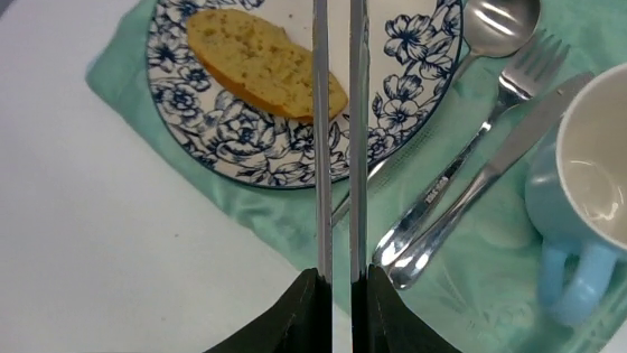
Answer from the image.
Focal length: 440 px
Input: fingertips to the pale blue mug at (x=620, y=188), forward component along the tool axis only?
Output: 0.103 metres
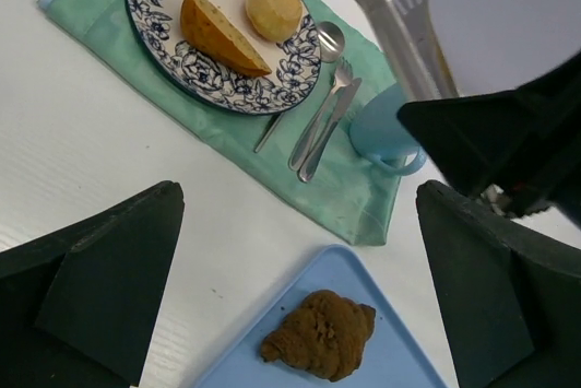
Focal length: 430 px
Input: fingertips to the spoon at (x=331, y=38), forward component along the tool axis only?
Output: 0.348 metres
